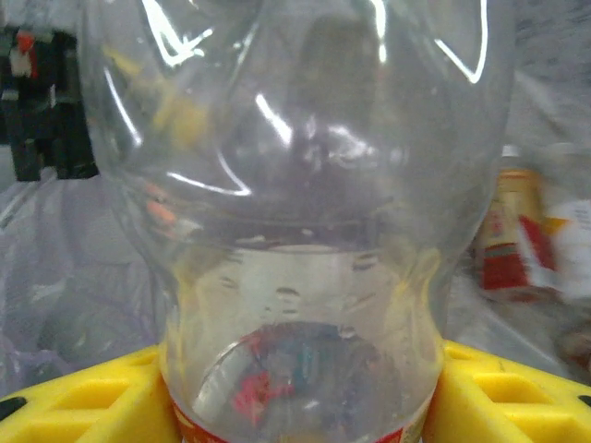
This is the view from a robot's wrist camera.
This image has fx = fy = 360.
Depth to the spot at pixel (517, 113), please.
50.0 centimeters.
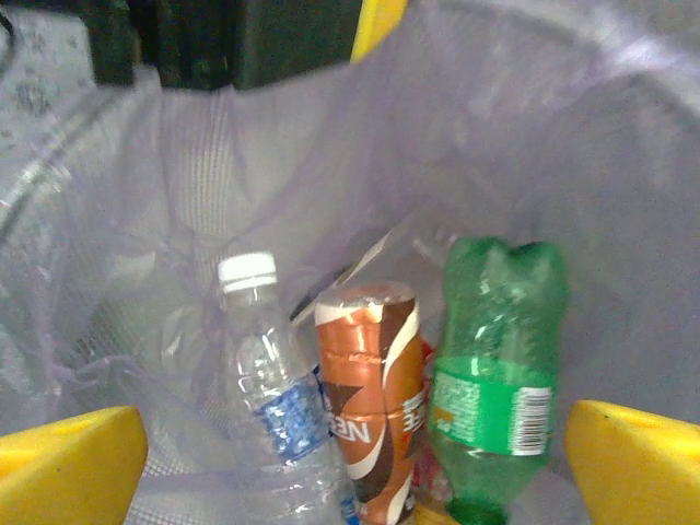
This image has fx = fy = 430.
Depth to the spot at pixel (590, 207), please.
15.8 centimeters.
